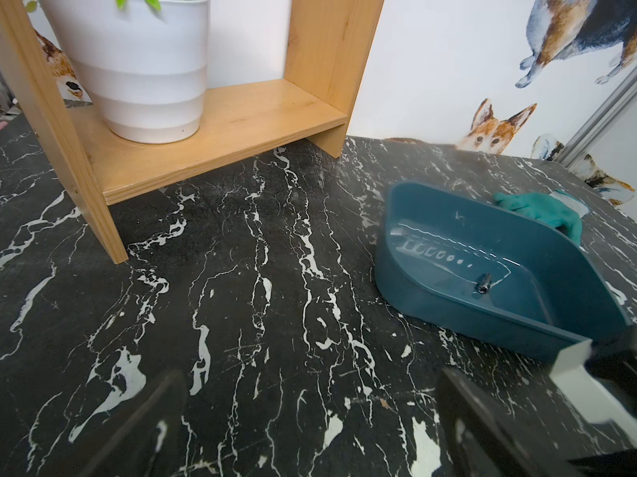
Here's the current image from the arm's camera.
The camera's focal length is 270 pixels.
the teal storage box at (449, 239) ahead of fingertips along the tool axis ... 26.7 cm
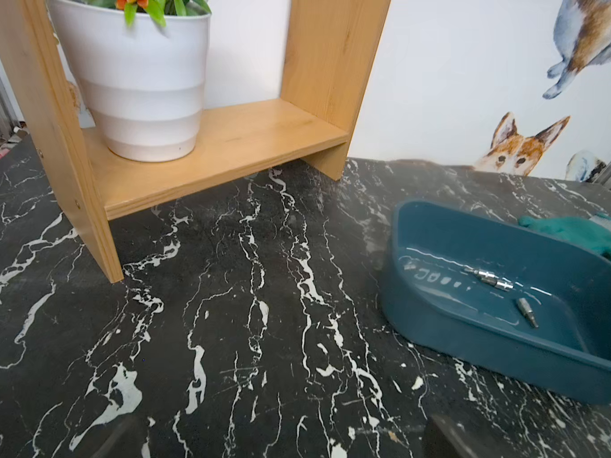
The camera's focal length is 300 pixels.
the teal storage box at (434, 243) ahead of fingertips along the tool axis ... 27.5 cm
